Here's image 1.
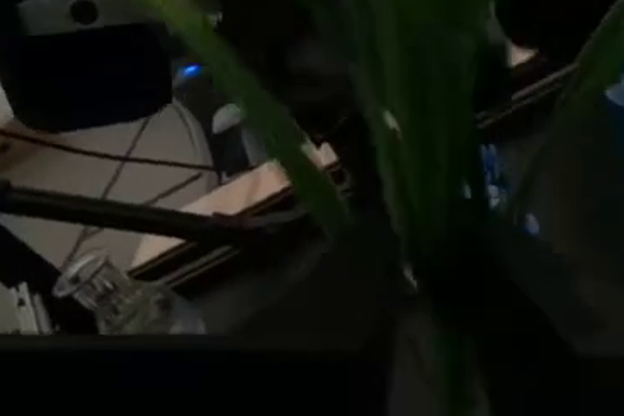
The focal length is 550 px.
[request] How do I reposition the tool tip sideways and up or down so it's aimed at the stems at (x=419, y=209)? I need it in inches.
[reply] 0.2 inches to the left, 0.4 inches up.
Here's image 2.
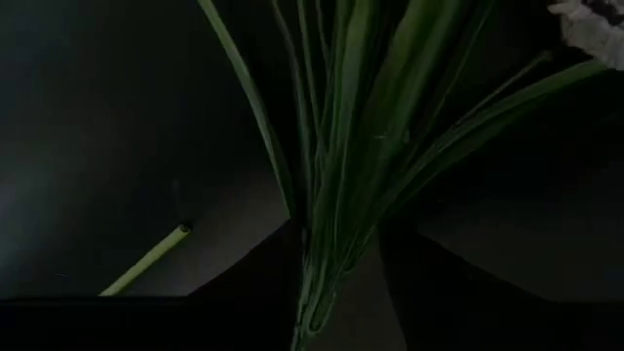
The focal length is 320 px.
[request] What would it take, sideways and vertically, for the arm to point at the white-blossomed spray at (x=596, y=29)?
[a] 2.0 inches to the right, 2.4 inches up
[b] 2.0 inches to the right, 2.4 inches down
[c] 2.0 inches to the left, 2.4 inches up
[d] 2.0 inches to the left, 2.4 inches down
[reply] a
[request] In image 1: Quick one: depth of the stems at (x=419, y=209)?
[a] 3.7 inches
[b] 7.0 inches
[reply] a
